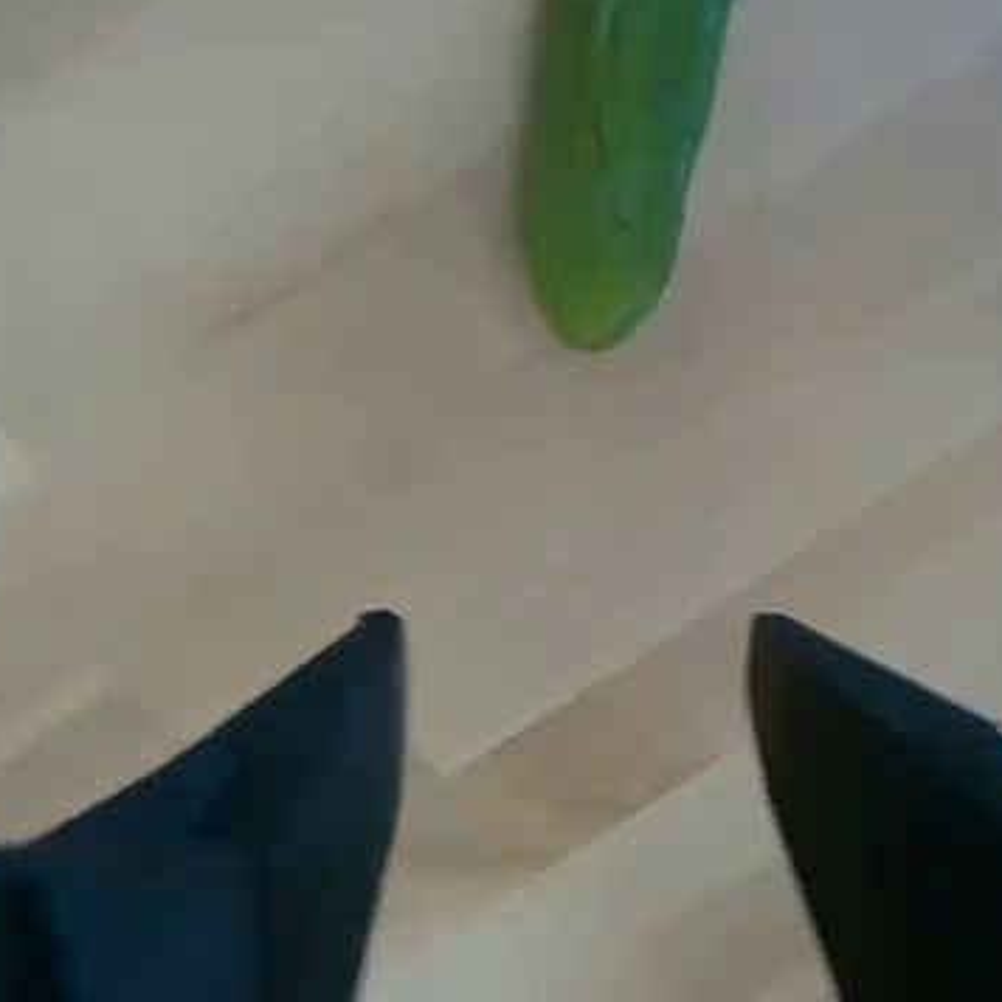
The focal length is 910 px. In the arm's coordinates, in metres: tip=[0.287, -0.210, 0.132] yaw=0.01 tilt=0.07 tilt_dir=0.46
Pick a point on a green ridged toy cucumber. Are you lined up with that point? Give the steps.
Green ridged toy cucumber: pixel (629, 40)
Going straight down, the gripper lands at: (511, 400)
Offset right in the picture ≈ 0.022 m
Offset up in the picture ≈ 0.082 m
Picture right, in the arm's axes = (cos(yaw), sin(yaw)) = (cos(0.01), sin(0.01)) = (1.000, 0.010)
Picture up, in the arm's axes = (-sin(yaw), cos(yaw)) = (-0.010, 1.000)
Move = offset right × picture right + offset up × picture up = 0.022 × (1.000, 0.010) + 0.082 × (-0.010, 1.000) = (0.021, 0.082) m
Goal = tip + move = (0.287, -0.210) + (0.021, 0.082) = (0.308, -0.128) m
Length of the move = √(0.021² + 0.082²) = 0.085 m
Lined up (within 0.02 m)? 0.085 ≥ 0.02, so no
